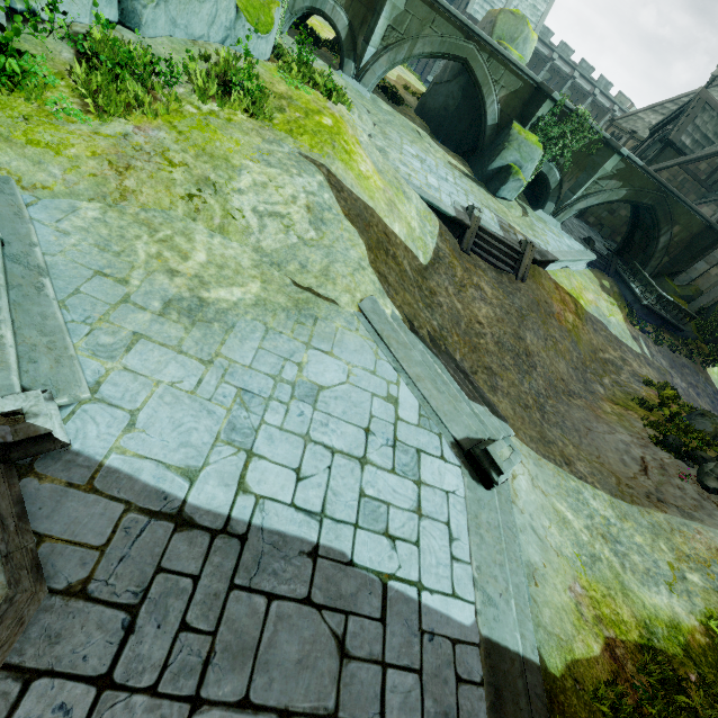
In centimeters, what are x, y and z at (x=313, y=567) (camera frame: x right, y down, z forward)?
(-51, 231, 399)

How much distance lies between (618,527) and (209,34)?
15.6 m

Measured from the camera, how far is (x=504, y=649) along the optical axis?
176 inches

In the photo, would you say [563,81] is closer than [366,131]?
No

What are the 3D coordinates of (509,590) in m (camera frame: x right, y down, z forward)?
(2.09, 3.22, 5.01)

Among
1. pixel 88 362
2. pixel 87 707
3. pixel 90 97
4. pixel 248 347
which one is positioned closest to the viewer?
pixel 87 707

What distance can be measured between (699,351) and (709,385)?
2.60m

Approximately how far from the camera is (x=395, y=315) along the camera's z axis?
26.4ft

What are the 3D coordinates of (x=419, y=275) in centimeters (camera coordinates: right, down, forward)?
(185, -259, 1113)

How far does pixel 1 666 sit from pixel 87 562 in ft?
2.40

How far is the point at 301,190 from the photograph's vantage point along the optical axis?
787 centimetres

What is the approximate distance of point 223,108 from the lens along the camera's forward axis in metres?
8.05

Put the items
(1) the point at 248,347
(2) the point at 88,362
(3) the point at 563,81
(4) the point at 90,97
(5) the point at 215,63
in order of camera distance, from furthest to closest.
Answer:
(3) the point at 563,81, (5) the point at 215,63, (4) the point at 90,97, (1) the point at 248,347, (2) the point at 88,362

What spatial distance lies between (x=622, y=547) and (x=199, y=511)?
28.4 ft

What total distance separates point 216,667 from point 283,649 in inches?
23.7

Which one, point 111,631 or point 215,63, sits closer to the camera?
point 111,631

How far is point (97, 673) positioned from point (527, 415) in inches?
396

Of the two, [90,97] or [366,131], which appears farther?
[366,131]

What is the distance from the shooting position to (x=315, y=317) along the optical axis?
6543 mm

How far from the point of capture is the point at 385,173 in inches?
490

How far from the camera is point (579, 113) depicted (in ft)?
63.3

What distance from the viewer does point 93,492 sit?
3455 millimetres

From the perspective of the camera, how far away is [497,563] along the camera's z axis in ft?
17.0
